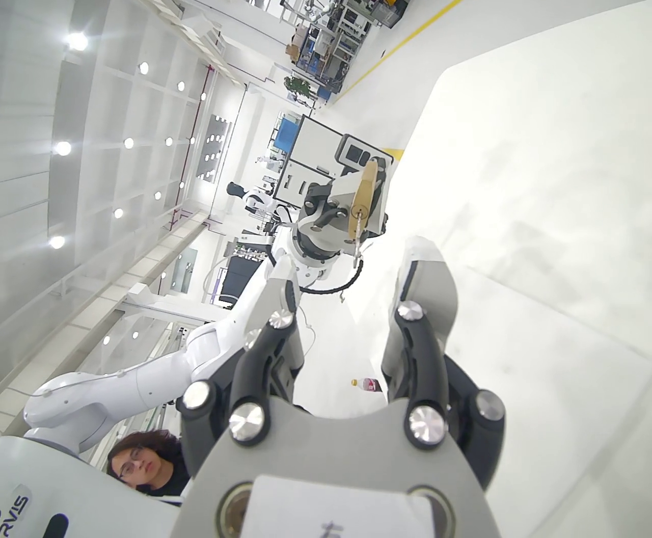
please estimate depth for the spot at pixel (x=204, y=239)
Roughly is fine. 5.79 meters
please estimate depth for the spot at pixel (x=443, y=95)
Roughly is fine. 0.49 meters
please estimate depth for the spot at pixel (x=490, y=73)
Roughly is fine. 0.38 meters
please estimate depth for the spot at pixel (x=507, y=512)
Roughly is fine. 0.20 meters
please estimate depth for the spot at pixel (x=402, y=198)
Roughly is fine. 0.53 meters
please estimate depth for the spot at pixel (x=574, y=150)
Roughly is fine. 0.24 meters
